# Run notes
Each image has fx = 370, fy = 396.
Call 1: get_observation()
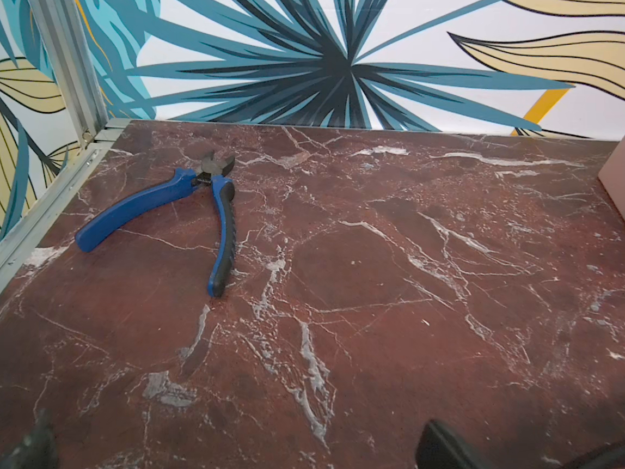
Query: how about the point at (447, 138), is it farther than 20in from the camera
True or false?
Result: False.
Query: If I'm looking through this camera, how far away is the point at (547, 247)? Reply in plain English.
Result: The point at (547, 247) is at a depth of 12.2in.
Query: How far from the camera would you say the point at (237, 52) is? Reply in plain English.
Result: The point at (237, 52) has a depth from the camera of 15.6in.
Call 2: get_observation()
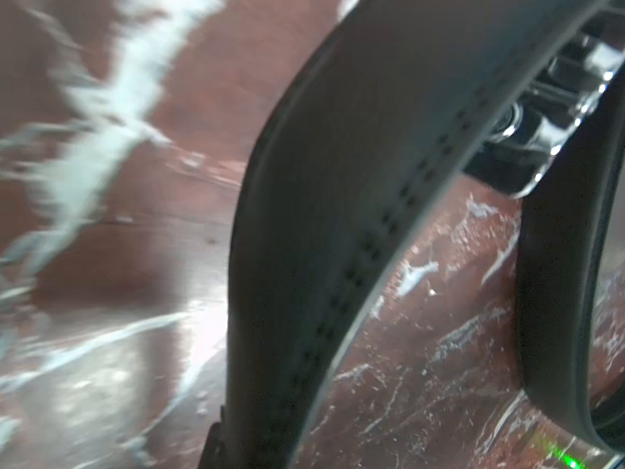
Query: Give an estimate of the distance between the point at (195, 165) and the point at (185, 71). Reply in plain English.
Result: From the point at (195, 165) to the point at (185, 71) it is 1.0in.
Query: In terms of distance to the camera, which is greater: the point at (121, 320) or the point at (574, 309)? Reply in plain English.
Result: Between the point at (121, 320) and the point at (574, 309), the greater distance from the camera belongs to the point at (574, 309).
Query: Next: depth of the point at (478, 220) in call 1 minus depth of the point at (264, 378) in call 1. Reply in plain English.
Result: Along the optical axis, the point at (478, 220) in call 1 is offset behind the point at (264, 378) in call 1 by 4.5in.
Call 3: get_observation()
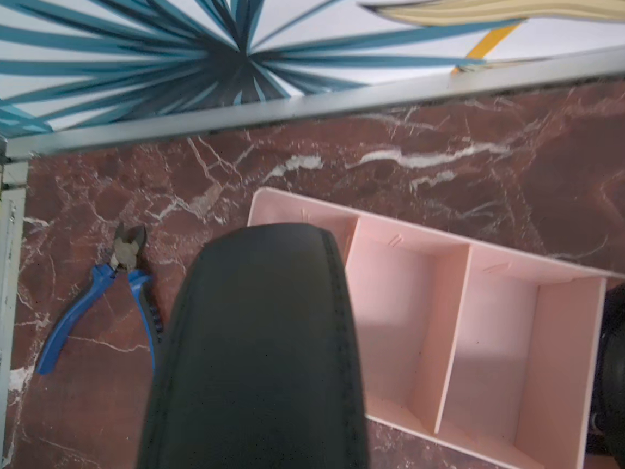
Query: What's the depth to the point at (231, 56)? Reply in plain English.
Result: The estimated depth of the point at (231, 56) from the camera is 12.0in.
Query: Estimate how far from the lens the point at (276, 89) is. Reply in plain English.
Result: The z-distance from the camera to the point at (276, 89) is 14.0in.
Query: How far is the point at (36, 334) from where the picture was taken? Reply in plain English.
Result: The point at (36, 334) is at a depth of 12.0in.
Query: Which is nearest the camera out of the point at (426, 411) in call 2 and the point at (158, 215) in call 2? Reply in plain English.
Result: Between the point at (426, 411) in call 2 and the point at (158, 215) in call 2, the lens is nearest to the point at (158, 215) in call 2.
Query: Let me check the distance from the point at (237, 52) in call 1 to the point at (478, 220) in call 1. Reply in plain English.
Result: distance from the point at (237, 52) in call 1 to the point at (478, 220) in call 1 is roughly 11.3in
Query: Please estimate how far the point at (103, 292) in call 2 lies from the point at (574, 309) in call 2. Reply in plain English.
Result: Straight-line distance, the point at (103, 292) in call 2 to the point at (574, 309) in call 2: 8.5in.
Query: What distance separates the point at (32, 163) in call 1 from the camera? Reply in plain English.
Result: The distance from the camera to the point at (32, 163) in call 1 comes out to 13.8in.
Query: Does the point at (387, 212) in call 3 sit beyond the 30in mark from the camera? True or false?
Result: False.
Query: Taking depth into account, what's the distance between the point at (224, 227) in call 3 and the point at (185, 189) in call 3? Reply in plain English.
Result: The real-world distance between the point at (224, 227) in call 3 and the point at (185, 189) in call 3 is approximately 2.1in.
